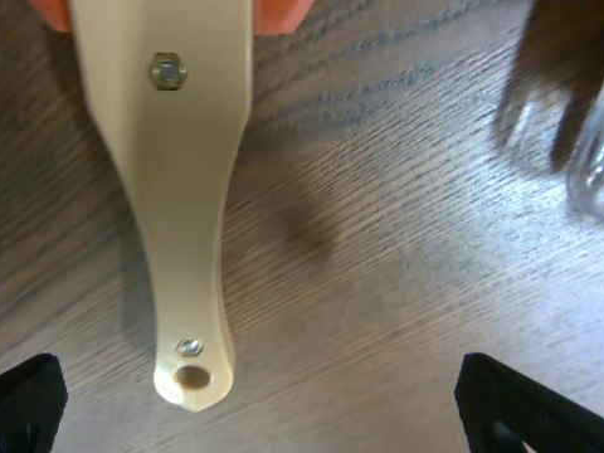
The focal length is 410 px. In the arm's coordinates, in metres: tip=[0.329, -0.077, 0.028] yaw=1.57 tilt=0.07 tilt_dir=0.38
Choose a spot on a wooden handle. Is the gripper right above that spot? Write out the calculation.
Wooden handle: pixel (170, 189)
Where the gripper would land: (251, 278)
Offset right in the picture ≈ -0.019 m
Offset up in the picture ≈ 0.037 m
Picture right, in the arm's axes = (cos(yaw), sin(yaw)) = (cos(1.57), sin(1.57)) = (0.001, 1.000)
Picture up, in the arm's axes = (-sin(yaw), cos(yaw)) = (-1.000, 0.001)
Move = offset right × picture right + offset up × picture up = -0.019 × (0.001, 1.000) + 0.037 × (-1.000, 0.001) = (-0.037, -0.019) m
Target = tip + move = (0.329, -0.077) + (-0.037, -0.019) = (0.292, -0.096) m
Distance to move = √((-0.037)² + (-0.019)²) = 0.042 m
Lined up (within 0.02 m)? 0.042 ≥ 0.02, so no
